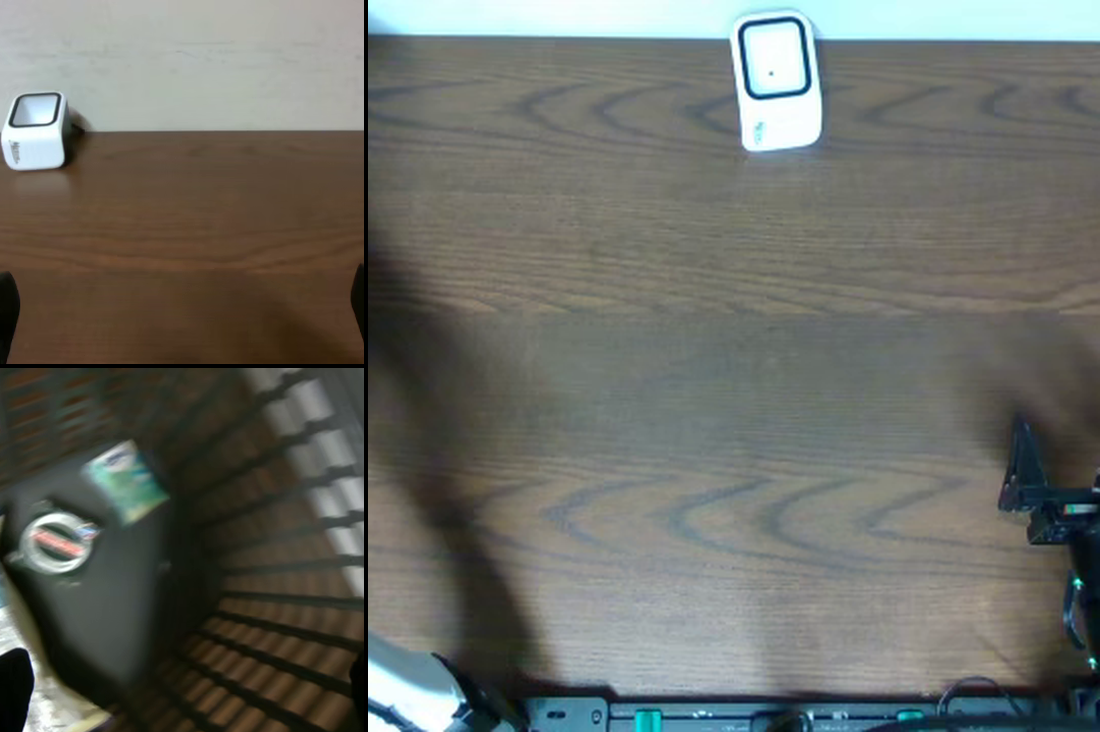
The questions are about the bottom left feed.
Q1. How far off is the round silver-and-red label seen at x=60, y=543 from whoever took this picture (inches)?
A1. 13.5

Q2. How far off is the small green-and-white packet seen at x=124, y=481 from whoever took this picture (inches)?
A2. 14.6

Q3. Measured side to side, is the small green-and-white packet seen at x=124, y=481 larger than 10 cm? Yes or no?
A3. No.

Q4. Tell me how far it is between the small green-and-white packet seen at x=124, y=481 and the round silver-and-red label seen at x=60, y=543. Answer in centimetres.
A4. 9.7

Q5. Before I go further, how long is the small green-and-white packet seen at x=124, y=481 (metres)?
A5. 0.081

